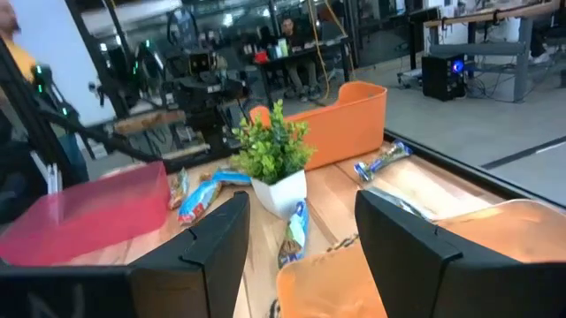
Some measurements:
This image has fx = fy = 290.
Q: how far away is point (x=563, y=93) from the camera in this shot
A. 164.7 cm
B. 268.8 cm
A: B.
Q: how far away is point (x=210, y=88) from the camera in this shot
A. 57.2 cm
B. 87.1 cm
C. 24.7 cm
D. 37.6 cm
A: A.
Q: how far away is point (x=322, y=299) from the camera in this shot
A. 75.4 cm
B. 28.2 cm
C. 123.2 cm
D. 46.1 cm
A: B.
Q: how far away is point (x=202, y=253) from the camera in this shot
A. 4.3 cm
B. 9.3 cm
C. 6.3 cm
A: C.
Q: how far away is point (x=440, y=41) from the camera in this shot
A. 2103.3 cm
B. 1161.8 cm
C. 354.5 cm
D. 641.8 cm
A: C.
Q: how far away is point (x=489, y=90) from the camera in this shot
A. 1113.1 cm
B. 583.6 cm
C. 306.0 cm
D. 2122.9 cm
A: C.
